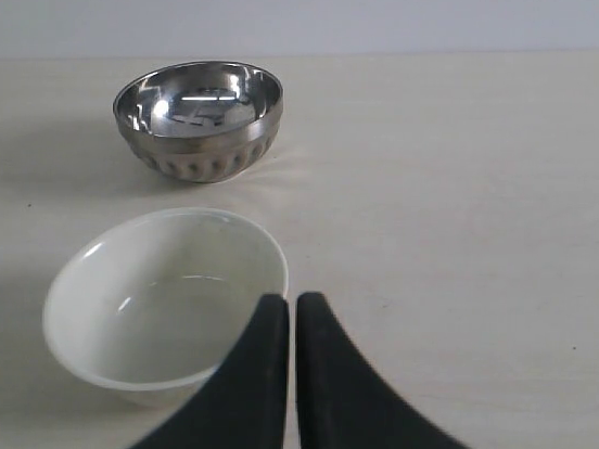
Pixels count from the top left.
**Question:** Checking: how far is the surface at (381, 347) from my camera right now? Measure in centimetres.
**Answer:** 32.1 cm

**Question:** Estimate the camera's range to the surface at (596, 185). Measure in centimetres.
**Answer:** 43.8 cm

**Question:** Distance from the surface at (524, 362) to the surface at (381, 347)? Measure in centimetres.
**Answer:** 8.0 cm

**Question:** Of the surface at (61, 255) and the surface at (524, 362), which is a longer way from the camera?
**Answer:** the surface at (61, 255)

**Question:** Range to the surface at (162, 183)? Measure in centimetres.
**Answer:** 45.5 cm

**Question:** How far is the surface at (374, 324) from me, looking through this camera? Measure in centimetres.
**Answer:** 33.3 cm

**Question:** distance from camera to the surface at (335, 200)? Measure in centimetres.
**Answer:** 43.1 cm

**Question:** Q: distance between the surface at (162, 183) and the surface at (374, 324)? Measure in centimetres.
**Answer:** 22.5 cm

